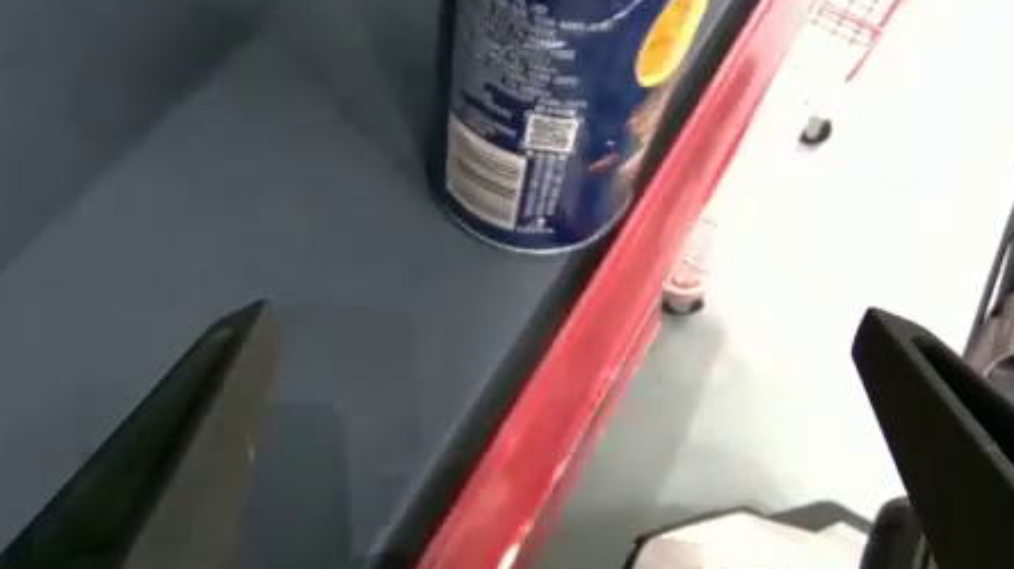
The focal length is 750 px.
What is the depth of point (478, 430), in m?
0.211
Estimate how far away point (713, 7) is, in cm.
28.5
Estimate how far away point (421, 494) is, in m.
0.201
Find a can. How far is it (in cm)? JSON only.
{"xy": [574, 12], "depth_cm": 16.2}
